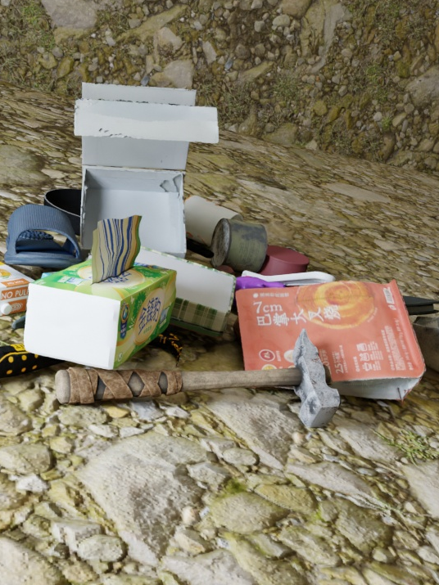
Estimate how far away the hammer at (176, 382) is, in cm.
83.5
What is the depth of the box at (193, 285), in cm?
100.7
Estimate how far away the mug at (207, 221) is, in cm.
143.8
